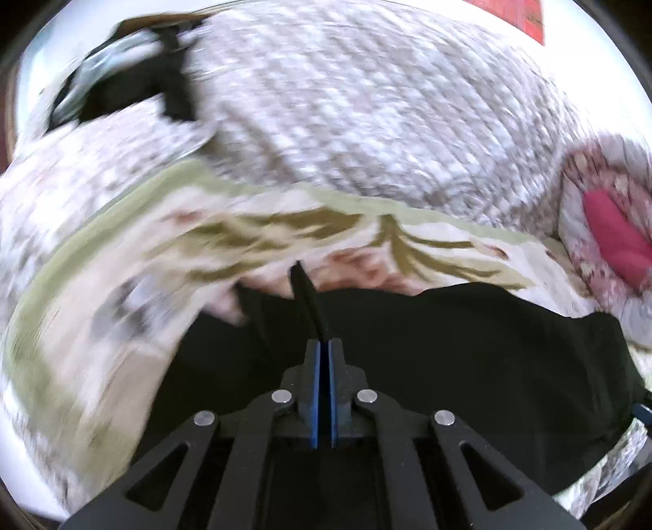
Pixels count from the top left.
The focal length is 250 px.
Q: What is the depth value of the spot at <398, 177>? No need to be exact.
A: 42 centimetres
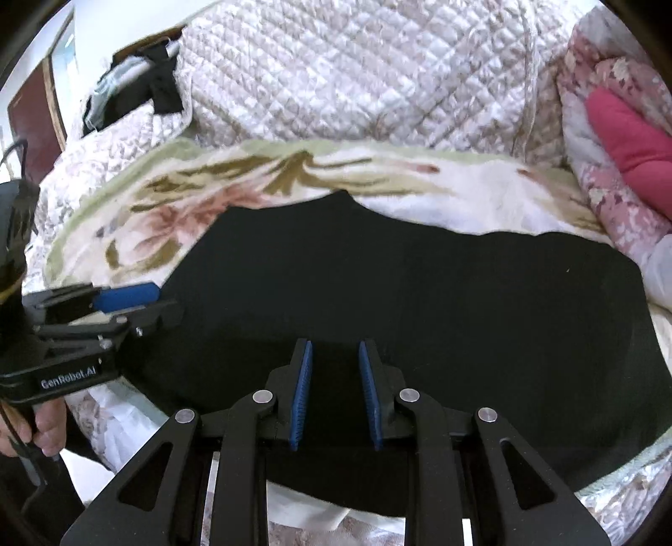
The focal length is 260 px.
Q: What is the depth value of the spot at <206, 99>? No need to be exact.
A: 44 centimetres
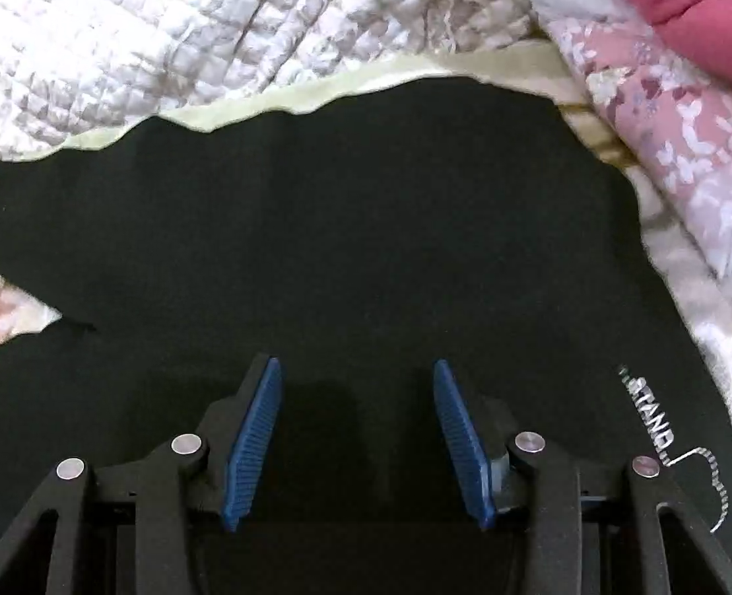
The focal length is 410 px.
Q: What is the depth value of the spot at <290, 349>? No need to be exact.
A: 16 centimetres
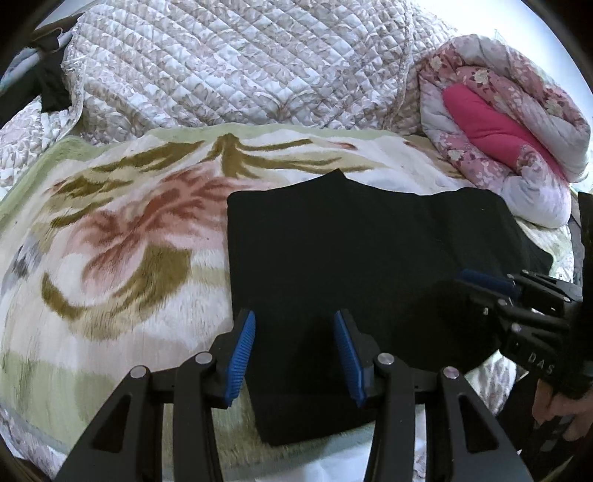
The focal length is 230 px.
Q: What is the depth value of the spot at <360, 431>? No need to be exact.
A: 10 centimetres
